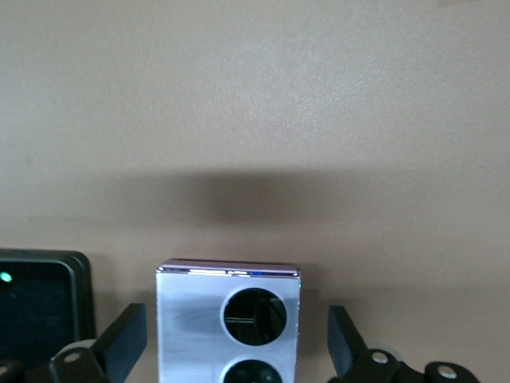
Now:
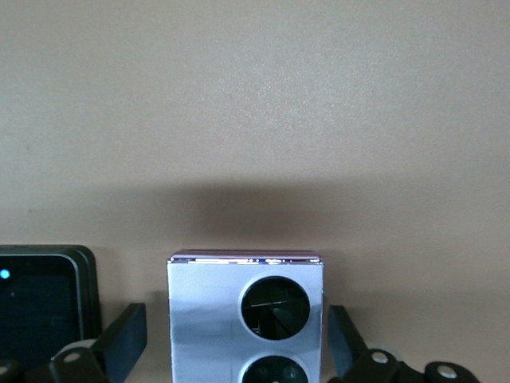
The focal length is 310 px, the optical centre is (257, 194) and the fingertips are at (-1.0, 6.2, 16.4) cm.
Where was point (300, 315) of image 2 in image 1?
[277, 324]
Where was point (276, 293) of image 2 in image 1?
[257, 302]
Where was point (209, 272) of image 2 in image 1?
[195, 282]
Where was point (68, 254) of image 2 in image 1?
[64, 260]
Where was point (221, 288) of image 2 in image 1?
[205, 297]
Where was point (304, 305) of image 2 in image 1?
[282, 314]
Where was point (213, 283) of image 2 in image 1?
[198, 292]
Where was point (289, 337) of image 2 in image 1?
[267, 343]
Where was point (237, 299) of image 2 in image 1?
[219, 307]
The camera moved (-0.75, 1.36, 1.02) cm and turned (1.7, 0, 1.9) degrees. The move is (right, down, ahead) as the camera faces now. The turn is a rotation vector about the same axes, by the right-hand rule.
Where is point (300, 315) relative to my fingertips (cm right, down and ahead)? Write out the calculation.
In image 1: (277, 324)
Lens distortion: small
Without the rotation = (277, 324) rotated by (-1.7, 0, -1.9) degrees = (282, 334)
Shift in y = 334 - 315 = 19 px
Pixels from centre = 334 - 194 = 140 px
Depth = (focal length * move down - pixels from centre * move ahead) / shift = (310 * 1.36 - 140 * 1.02) / 19 = (421.6 - 142.8) / 19 = 278.8 / 19 = 14.7 cm
Right of the camera = (x - centre x) * depth / focal length = (300 - 257) * 14.7 / 310 = 2.0 cm
Down from the camera = (y - centre y) * depth / focal length = (315 - 194) * 14.7 / 310 = 5.7 cm
Offset = (right, down, depth) - fingertips = (2.0, 5.7, 14.7) - (-1.0, 6.2, 16.4) = (3.0, -0.5, -1.7) cm
Between the fingers? maybe
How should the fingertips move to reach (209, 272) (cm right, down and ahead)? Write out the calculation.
In image 1: (195, 282)
Lens distortion: small
Without the rotation = (195, 282) rotated by (-1.7, 0, -1.9) degrees = (198, 294)
Shift in y = 294 - 272 = 22 px
Pixels from centre = 294 - 194 = 100 px
Depth = (focal length * move down - pixels from centre * move ahead) / shift = (310 * 1.36 - 100 * 1.02) / 22 = (421.6 - 102) / 22 = 319.6 / 22 = 14.5 cm
Right of the camera = (x - centre x) * depth / focal length = (209 - 257) * 14.5 / 310 = -2.2 cm
Down from the camera = (y - centre y) * depth / focal length = (272 - 194) * 14.5 / 310 = 3.6 cm
Offset = (right, down, depth) - fingertips = (-2.2, 3.6, 14.5) - (-1.0, 6.2, 16.4) = (-1.2, -2.6, -1.9) cm
Between the fingers? no
